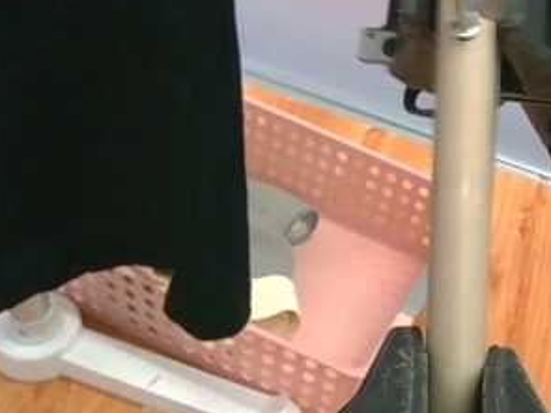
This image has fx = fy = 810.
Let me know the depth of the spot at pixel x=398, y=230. roughly 689 millimeters
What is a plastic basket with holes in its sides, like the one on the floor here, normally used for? Holding laundry or household items.
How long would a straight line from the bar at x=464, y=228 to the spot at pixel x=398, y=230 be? roughly 564 millimeters
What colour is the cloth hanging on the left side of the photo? The hanging cloth is black.
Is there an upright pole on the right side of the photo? Yes, an upright pole stands on the right side.
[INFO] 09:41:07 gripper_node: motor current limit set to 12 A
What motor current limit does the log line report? 12 A
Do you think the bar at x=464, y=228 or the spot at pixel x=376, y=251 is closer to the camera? the bar at x=464, y=228
